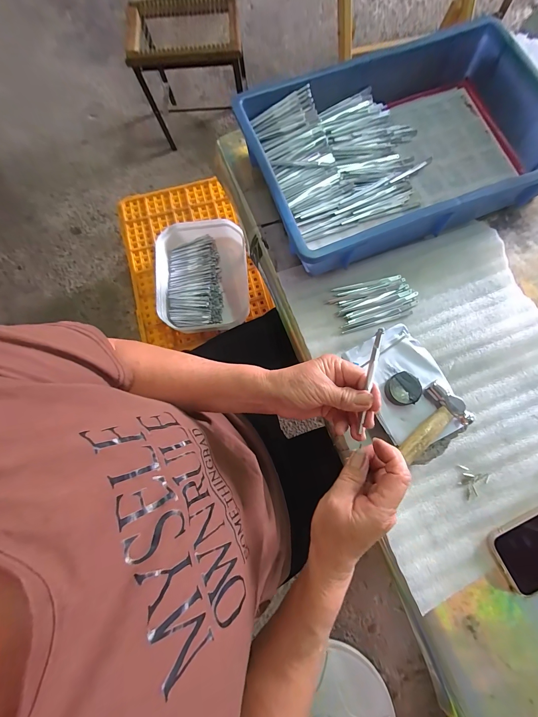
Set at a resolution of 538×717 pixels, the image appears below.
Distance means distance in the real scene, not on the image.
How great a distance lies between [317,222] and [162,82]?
1.419 m

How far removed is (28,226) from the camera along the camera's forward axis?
1363 mm

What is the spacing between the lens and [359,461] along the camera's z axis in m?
0.263

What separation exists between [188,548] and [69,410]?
126mm

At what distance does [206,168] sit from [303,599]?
4.957 ft

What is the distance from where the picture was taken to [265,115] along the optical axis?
0.460 metres

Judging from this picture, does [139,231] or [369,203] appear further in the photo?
[139,231]

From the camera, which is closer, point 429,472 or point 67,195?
point 429,472

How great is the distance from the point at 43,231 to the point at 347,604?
5.766 feet

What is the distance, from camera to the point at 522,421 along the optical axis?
366 mm

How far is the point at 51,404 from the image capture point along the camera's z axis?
20.5 centimetres

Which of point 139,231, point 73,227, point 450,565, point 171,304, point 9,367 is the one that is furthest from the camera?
point 73,227

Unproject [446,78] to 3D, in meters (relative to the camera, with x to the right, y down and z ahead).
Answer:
(0.313, -0.486, 0.494)

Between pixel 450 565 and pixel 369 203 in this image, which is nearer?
pixel 450 565

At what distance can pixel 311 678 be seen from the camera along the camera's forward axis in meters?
0.242

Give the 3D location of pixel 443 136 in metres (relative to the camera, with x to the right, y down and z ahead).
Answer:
(0.297, -0.372, 0.476)

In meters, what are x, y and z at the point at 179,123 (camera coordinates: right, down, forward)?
(-0.366, -0.992, 1.296)

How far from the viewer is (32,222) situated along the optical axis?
1368mm

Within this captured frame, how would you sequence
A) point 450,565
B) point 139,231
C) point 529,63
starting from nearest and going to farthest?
point 450,565 → point 529,63 → point 139,231

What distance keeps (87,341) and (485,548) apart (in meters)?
0.515

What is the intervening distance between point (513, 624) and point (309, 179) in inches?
25.55

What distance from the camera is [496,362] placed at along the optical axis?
38.1 centimetres

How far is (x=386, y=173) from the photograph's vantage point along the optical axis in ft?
1.495
